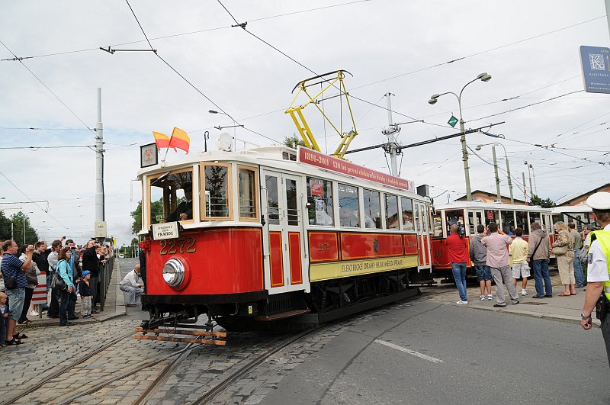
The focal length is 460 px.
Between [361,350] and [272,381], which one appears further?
[361,350]

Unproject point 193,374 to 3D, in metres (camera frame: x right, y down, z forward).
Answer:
(-1.39, 2.14, 5.73)

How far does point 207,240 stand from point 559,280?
13.7 m

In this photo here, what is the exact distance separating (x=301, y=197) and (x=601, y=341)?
500 centimetres

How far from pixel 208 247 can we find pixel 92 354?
260cm

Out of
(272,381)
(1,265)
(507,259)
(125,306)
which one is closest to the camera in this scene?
(272,381)

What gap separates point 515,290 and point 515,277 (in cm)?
95

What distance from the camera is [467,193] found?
22.7 meters

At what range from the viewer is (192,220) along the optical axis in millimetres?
6730

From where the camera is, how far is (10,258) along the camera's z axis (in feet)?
26.5

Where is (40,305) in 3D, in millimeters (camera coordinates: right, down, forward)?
(-6341, 2464, 11023)

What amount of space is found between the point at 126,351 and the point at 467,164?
62.5 ft

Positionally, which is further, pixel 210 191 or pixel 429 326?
pixel 429 326

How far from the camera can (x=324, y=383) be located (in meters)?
5.11

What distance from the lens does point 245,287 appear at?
21.7ft

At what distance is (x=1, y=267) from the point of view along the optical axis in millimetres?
8078

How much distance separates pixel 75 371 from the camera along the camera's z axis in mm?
6125

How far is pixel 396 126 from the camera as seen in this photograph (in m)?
22.6

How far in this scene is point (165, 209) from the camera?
7438mm

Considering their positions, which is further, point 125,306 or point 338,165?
point 125,306

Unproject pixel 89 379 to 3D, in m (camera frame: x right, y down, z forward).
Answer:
(-2.67, 2.19, 5.71)

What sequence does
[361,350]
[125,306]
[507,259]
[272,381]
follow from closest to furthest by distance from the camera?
[272,381]
[361,350]
[507,259]
[125,306]

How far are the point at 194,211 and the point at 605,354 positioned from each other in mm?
5848
